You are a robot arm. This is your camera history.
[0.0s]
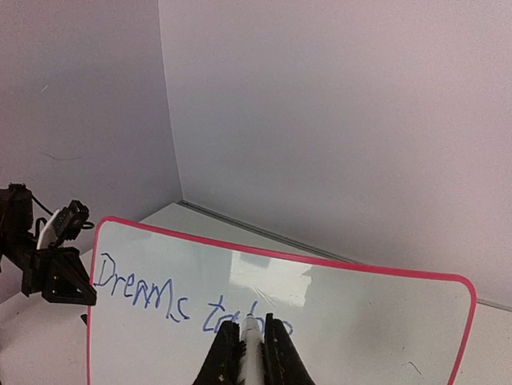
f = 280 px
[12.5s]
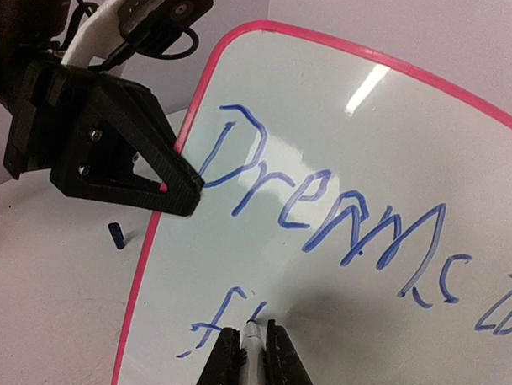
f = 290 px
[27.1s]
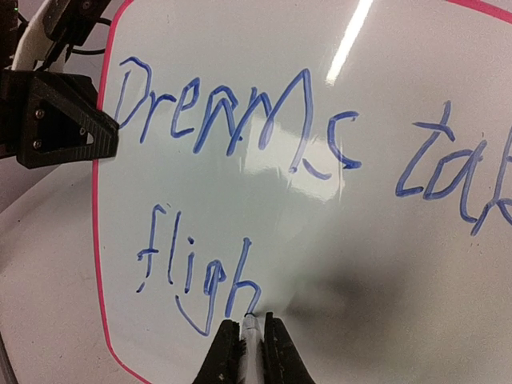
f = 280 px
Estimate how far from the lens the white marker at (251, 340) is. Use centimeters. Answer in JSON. {"estimate_cm": 8.1}
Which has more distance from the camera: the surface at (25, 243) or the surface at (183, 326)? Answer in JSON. {"estimate": "surface at (25, 243)"}
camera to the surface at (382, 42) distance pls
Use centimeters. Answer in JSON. {"estimate_cm": 9.1}
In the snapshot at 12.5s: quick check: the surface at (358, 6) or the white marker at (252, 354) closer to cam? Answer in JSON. {"estimate": "white marker at (252, 354)"}
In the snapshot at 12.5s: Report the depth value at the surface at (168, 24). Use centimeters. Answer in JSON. {"estimate_cm": 13.7}
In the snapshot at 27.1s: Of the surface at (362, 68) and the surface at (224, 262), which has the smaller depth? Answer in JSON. {"estimate": "surface at (362, 68)"}
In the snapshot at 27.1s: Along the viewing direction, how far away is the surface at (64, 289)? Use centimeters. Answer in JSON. {"estimate_cm": 28.9}
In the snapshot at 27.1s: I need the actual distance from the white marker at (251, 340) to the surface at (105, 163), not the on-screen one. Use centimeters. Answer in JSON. {"estimate_cm": 13.9}
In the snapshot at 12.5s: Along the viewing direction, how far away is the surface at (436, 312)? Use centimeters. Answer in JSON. {"estimate_cm": 10.4}
